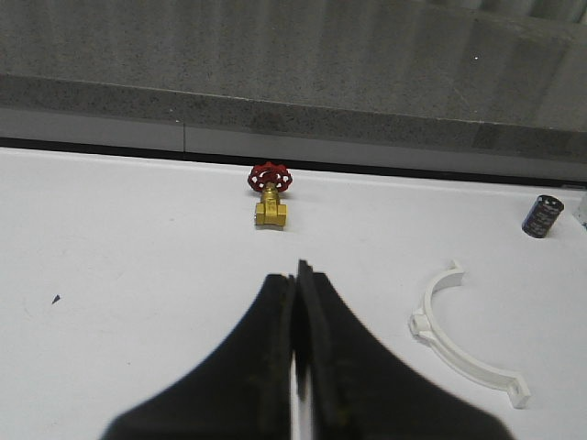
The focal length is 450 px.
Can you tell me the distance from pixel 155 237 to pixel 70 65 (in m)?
0.242

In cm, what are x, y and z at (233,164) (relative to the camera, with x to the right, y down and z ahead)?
(-8.0, -4.6, 59.2)

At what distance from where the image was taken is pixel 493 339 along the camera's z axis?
1.360 ft

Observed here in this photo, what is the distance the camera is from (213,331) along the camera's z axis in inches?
15.11

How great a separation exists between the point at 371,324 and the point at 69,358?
252 mm

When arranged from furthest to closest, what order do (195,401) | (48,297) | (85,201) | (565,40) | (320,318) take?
(565,40) > (85,201) > (48,297) > (320,318) > (195,401)

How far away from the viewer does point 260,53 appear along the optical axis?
2.126 feet

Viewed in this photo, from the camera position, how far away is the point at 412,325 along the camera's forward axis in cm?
41.3

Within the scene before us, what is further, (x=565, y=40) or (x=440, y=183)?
(x=565, y=40)

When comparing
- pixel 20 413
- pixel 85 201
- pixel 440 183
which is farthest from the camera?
pixel 440 183

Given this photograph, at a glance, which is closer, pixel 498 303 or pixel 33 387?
pixel 33 387

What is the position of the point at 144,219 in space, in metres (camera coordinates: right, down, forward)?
(-0.161, 0.021, 0.484)

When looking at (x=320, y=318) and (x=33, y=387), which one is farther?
(x=33, y=387)

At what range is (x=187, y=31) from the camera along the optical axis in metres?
0.683

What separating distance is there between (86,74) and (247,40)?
0.254 m

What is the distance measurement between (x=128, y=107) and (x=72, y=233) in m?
0.162

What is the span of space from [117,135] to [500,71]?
0.579 meters

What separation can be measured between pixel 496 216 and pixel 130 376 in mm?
453

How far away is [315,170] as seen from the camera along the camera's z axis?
0.610 metres

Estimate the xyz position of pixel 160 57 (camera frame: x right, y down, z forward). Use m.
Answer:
(-0.175, -0.185, 0.589)

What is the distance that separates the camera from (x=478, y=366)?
372 mm

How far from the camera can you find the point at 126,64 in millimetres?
557

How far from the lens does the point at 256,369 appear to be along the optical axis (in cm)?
7.4
